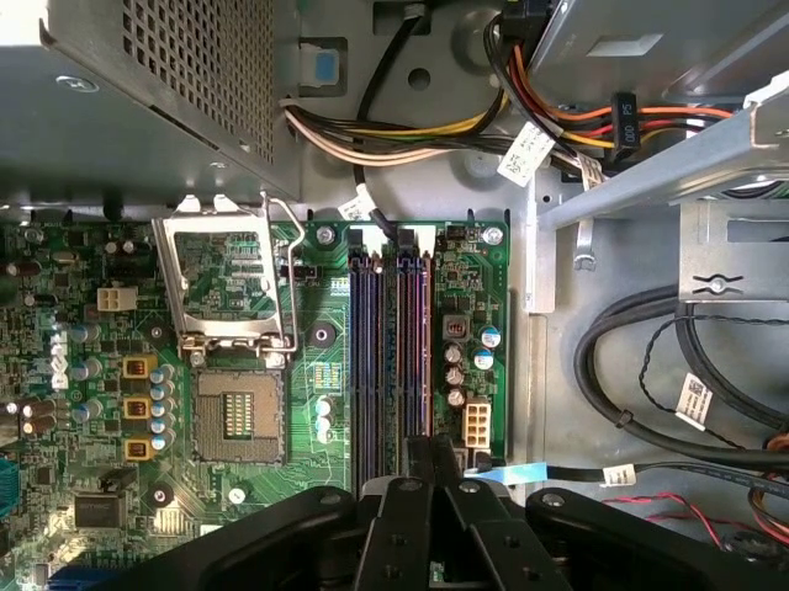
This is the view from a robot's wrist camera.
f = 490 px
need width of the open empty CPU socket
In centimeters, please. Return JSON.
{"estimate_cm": 4.0}

